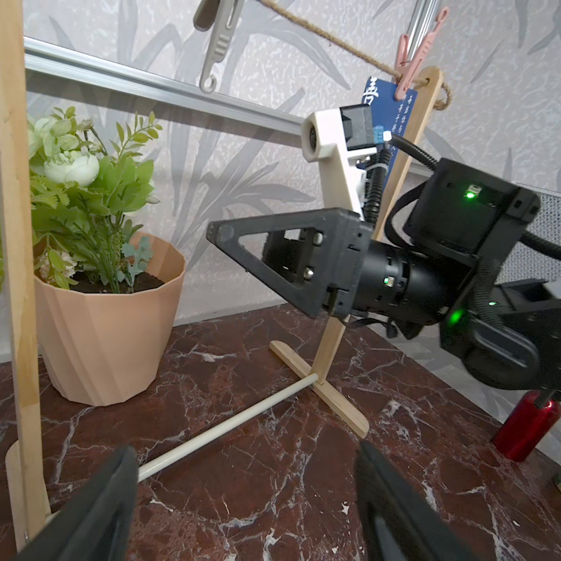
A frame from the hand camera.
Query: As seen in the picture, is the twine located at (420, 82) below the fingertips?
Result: Nope.
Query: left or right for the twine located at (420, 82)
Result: Relative to the end effector, the twine located at (420, 82) falls on the right.
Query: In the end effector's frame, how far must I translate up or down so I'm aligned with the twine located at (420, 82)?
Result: The up/down offset of the twine located at (420, 82) from the tool axis, in the tool frame, is 11.3 centimetres up.
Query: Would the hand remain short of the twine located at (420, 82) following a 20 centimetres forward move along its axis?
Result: yep
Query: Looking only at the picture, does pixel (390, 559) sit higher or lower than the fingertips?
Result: Pixel (390, 559) is lower in the picture.
